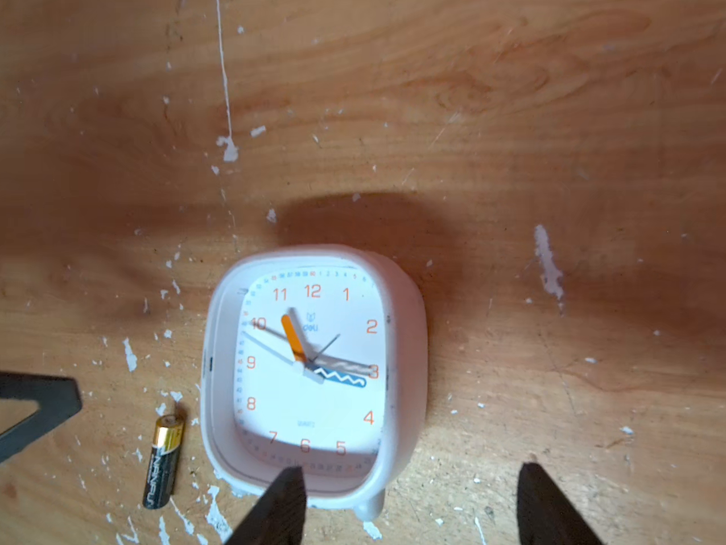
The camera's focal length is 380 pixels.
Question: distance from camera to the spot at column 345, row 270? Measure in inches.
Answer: About 6.4 in

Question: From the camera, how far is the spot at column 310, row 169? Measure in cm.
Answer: About 20.2 cm

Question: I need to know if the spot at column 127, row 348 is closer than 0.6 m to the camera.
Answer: Yep

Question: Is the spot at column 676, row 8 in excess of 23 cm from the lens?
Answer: Nope

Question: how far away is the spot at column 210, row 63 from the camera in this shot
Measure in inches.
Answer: About 9.1 in

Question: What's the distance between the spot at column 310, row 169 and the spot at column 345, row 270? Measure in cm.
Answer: About 6.6 cm

